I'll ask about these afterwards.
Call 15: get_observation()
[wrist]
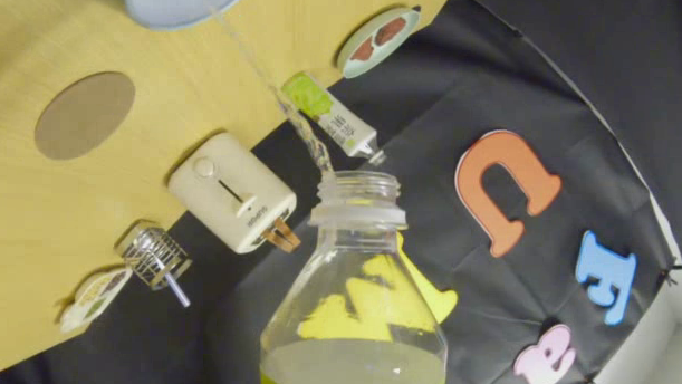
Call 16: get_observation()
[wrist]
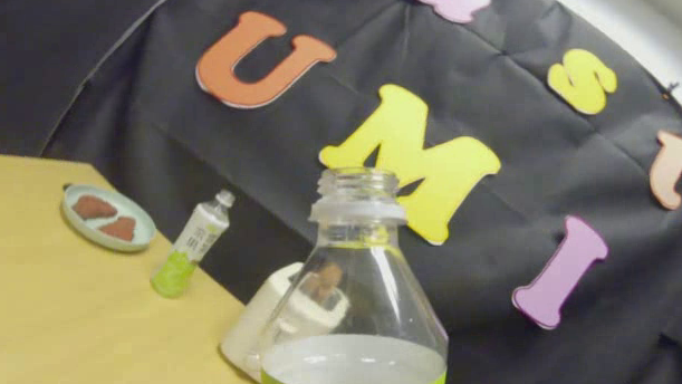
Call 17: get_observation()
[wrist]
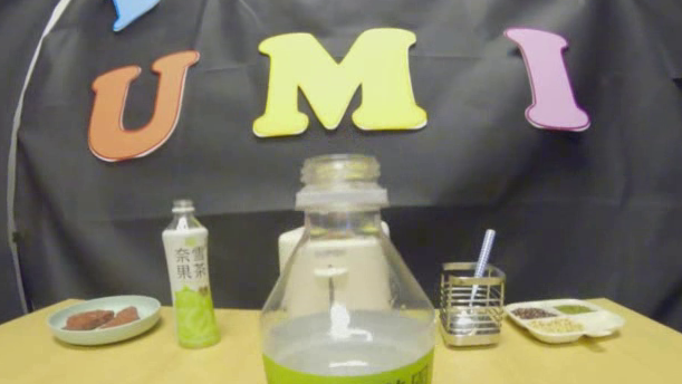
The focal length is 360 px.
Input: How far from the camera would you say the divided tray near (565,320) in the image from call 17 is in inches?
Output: 16.3 inches
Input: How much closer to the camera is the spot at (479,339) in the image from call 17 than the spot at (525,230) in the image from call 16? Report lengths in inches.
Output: 14.8 inches
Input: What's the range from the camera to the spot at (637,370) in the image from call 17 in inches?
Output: 10.0 inches
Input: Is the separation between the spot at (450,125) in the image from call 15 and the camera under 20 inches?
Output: No
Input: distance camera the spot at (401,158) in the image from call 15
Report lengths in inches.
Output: 33.4 inches
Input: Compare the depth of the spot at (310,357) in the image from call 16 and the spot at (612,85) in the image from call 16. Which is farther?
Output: The spot at (612,85) in the image from call 16
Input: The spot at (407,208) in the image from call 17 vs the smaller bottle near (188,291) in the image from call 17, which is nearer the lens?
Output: The smaller bottle near (188,291) in the image from call 17
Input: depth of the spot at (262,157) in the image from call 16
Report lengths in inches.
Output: 32.0 inches
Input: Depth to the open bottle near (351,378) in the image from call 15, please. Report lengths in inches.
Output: 3.1 inches
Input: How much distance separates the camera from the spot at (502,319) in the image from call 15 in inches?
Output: 34.7 inches
